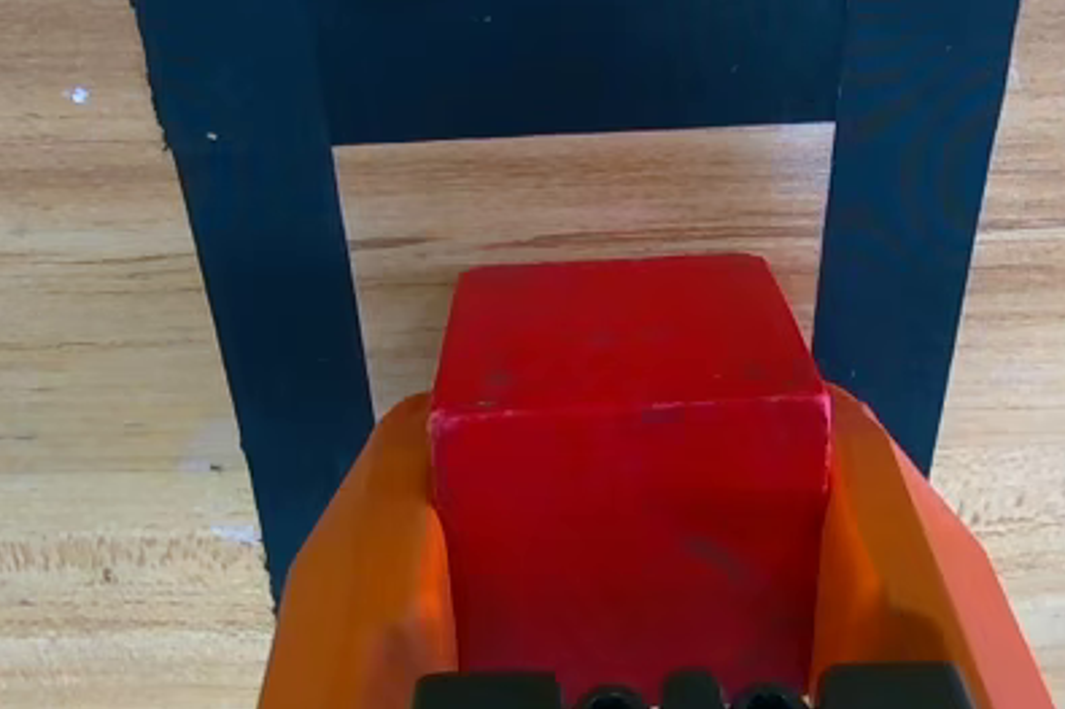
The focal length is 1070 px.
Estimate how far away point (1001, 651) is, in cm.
9.2
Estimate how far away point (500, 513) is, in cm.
10.8
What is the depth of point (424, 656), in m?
0.10
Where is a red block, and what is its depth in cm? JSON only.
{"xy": [629, 411], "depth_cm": 10.3}
